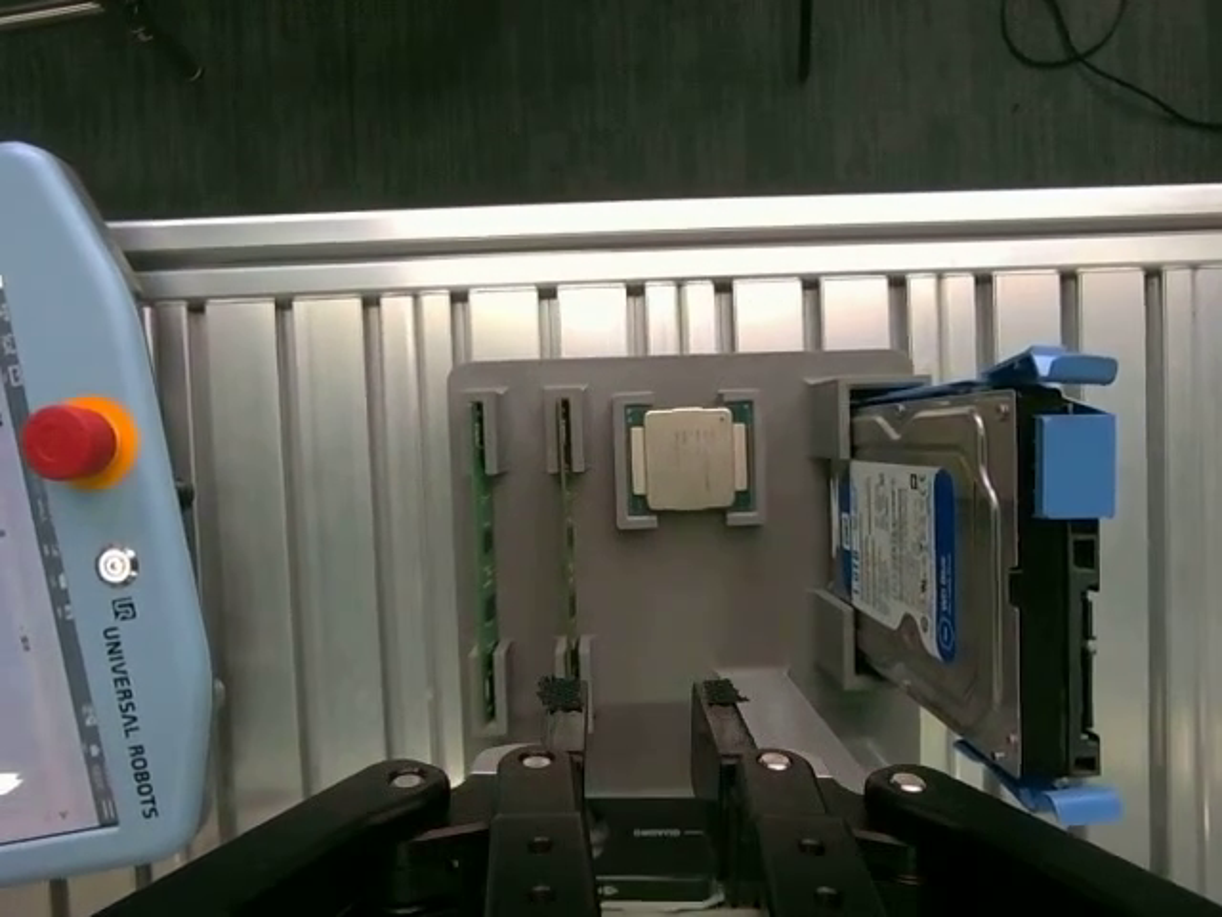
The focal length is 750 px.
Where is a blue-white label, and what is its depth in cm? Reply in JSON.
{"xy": [927, 562], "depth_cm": 23.7}
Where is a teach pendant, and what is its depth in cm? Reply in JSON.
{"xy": [86, 572], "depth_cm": 29.9}
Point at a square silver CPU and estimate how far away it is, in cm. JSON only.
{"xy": [688, 459], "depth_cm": 32.2}
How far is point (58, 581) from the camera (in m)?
0.303
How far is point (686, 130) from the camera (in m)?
1.191
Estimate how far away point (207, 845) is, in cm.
34.5
